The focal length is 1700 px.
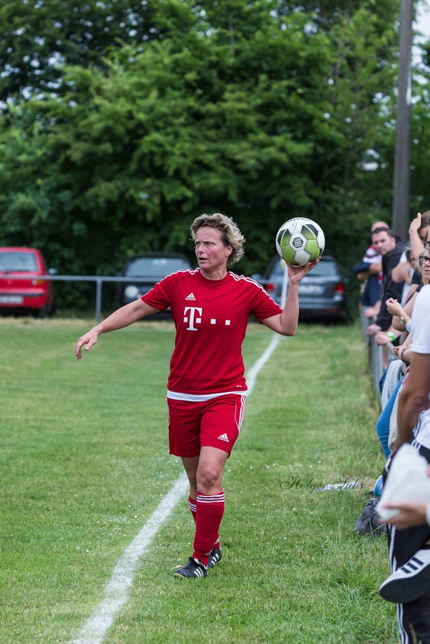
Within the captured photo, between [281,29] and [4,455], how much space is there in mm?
39476

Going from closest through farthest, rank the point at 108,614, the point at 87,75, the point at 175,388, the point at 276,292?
the point at 108,614 → the point at 175,388 → the point at 276,292 → the point at 87,75

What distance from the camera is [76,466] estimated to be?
14172mm

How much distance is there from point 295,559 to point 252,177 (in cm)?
3863

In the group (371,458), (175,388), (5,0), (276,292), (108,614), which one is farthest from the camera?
(5,0)

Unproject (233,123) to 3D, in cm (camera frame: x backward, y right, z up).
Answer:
(-4812, 53, 564)

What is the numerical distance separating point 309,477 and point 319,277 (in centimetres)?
2631

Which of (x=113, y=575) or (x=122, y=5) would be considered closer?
(x=113, y=575)

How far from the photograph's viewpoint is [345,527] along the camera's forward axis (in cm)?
1090

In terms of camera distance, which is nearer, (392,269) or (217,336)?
(217,336)

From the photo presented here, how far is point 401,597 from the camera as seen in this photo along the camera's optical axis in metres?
6.05

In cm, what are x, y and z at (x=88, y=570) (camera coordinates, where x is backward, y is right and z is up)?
(-942, -70, -138)

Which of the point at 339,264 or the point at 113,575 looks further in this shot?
the point at 339,264

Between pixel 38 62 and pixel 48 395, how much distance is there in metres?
43.3

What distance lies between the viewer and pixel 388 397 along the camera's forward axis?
1220cm

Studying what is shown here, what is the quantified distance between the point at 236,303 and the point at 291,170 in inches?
1578

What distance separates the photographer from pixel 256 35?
49.8 m

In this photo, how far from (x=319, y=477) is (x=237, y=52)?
38869 millimetres

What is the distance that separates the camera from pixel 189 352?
970 cm

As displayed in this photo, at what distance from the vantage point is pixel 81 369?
85.9 ft

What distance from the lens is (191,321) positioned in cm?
962

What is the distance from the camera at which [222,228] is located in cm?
984

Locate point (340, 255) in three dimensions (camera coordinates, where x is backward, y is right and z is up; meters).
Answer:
(-53.62, 3.95, 2.10)
